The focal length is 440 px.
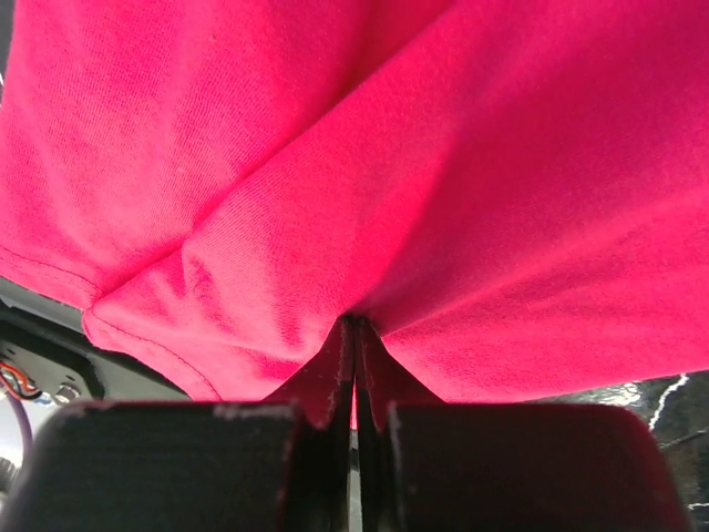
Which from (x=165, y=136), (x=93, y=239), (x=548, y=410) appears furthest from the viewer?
(x=93, y=239)

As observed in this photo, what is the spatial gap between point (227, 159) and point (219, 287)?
0.142ft

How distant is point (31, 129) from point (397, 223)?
0.350 ft

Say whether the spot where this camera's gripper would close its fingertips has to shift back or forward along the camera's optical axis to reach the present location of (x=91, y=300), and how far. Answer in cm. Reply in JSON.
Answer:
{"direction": "forward", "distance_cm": 1.9}

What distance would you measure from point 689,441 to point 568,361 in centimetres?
5.5

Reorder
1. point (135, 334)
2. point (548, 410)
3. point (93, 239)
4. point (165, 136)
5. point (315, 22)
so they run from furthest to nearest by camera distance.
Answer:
point (135, 334), point (93, 239), point (165, 136), point (315, 22), point (548, 410)

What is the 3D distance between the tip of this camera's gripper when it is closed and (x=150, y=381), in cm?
15.3

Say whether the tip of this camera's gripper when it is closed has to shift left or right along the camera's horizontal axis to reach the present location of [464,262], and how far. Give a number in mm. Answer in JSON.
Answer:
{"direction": "right", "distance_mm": 28}

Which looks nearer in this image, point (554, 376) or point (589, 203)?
point (589, 203)

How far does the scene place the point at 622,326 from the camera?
11.1 centimetres

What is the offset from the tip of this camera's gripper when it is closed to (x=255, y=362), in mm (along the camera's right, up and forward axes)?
(-38, -16, 17)

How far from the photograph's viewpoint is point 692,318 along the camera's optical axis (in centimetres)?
10.4

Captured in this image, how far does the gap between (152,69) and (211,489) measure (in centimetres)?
10.2

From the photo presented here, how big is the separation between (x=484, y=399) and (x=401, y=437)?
11.8cm

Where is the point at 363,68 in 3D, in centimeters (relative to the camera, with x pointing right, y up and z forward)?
(0.1, 4.2, 8.9)

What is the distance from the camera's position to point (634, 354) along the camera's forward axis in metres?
0.115

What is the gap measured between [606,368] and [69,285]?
0.619ft

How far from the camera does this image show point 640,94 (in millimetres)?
77

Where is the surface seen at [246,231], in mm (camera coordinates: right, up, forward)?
(-30, 10, 114)

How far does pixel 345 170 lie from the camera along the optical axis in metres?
0.098

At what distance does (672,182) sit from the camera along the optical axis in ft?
0.275

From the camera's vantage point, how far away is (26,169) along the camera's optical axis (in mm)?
134

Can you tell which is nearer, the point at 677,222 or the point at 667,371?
the point at 677,222

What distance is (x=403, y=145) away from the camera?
0.093 meters

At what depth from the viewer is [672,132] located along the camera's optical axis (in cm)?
7.9

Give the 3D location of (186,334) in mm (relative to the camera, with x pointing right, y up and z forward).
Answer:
(-62, -23, 155)

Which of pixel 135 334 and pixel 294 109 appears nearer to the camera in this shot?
pixel 294 109
